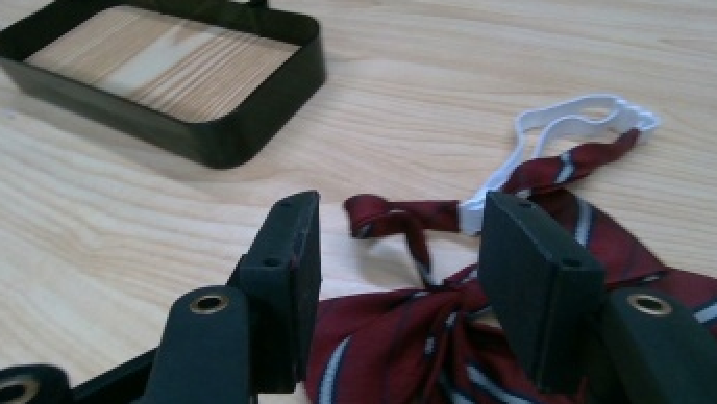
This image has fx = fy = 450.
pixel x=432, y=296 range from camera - 15.3 centimetres
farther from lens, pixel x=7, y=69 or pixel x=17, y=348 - Pixel x=7, y=69
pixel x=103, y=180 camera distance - 23.3 centimetres
